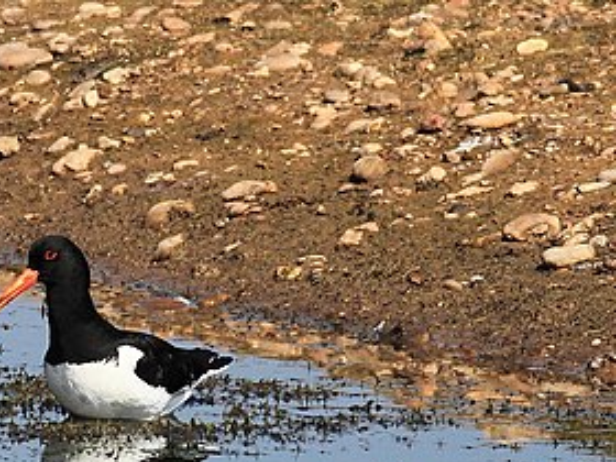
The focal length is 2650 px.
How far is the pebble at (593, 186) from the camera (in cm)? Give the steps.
Edges: (576, 189), (611, 183)
Physical size ~ 27.1 cm
Apparent size = sqrt((611 - 576)**2 + (189 - 183)**2) = 36 px
Distance = focal length * physical size / apparent size = 2650 * 27.1 / 36 = 1994.9 cm
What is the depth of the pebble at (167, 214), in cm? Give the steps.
Edges: (145, 223), (191, 201)
Physical size ~ 40.8 cm
Apparent size = sqrt((191 - 145)**2 + (223 - 201)**2) = 51 px
Distance = focal length * physical size / apparent size = 2650 * 40.8 / 51 = 2120.0 cm
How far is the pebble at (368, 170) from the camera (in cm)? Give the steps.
Edges: (351, 169), (387, 169)
Physical size ~ 29.2 cm
Apparent size = 387 - 351 = 36 px
Distance = focal length * physical size / apparent size = 2650 * 29.2 / 36 = 2149.4 cm
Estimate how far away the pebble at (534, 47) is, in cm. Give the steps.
Edges: (515, 49), (548, 43)
Physical size ~ 28.7 cm
Apparent size = sqrt((548 - 515)**2 + (49 - 43)**2) = 34 px
Distance = focal length * physical size / apparent size = 2650 * 28.7 / 34 = 2236.9 cm
